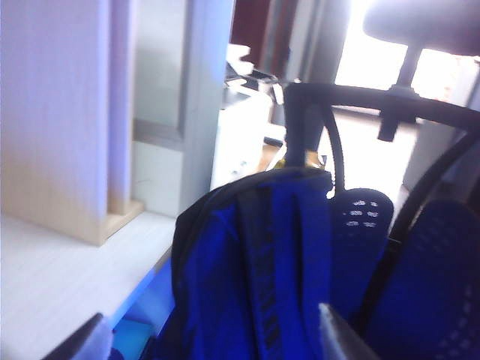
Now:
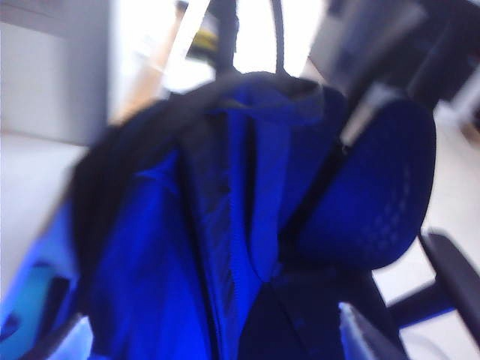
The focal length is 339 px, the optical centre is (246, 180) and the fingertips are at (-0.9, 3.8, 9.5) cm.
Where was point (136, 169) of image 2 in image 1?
[211, 209]
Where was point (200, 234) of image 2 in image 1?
[247, 262]
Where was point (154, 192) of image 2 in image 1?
[219, 229]
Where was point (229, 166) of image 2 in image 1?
[274, 224]
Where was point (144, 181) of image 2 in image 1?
[214, 219]
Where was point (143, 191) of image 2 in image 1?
[213, 226]
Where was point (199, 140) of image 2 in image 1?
[248, 199]
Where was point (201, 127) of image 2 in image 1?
[251, 193]
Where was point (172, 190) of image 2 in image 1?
[232, 233]
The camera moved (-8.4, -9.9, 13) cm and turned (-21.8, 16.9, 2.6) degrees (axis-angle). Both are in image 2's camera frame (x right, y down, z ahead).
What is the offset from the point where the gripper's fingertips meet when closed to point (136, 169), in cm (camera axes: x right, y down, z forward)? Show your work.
Match in image 1: (211, 209)
Lens distortion: small
With the camera's turn undone = (211, 209) rotated by (21.8, -16.9, -2.6) degrees = (97, 77)
Shift in y = 77 - 169 = -92 px
Pixels from centre = 77 - 180 = -103 px
Depth = (focal length × move down - pixels from centre × move ahead) / shift = (339 × (-9.9) - (-103) × 13) / (-92) = (-3356.1 - (-1339)) / (-92) = -2017.1 / (-92) = 21.9 cm
Right of the camera = (x - centre x) × depth / focal length = (136 - 246) × 21.9 / 339 = -7.1 cm
Down from the camera = (y - centre y) × depth / focal length = (169 - 180) × 21.9 / 339 = -0.7 cm
Offset = (right, down, depth) - fingertips = (-7.1, -0.7, 21.9) - (-0.9, 3.8, 9.5) = (-6.2, -4.5, 12.4) cm
If I closed now, would that point be between the fingertips? no
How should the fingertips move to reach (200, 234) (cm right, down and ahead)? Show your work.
Match in image 1: (247, 262)
Lens distortion: small
With the camera's turn undone = (247, 262) rotated by (21.8, -16.9, -2.6) degrees = (145, 133)
Shift in y = 133 - 234 = -101 px
Pixels from centre = 133 - 180 = -47 px
Depth = (focal length × move down - pixels from centre × move ahead) / shift = (339 × (-9.9) - (-47) × 13) / (-101) = (-3356.1 - (-611)) / (-101) = -2745.1 / (-101) = 27.2 cm
Right of the camera = (x - centre x) × depth / focal length = (200 - 246) × 27.2 / 339 = -3.7 cm
Down from the camera = (y - centre y) × depth / focal length = (234 - 180) × 27.2 / 339 = 4.3 cm
Offset = (right, down, depth) - fingertips = (-3.7, 4.3, 27.2) - (-0.9, 3.8, 9.5) = (-2.8, 0.5, 17.7) cm
If I closed now, would that point be between the fingertips? no
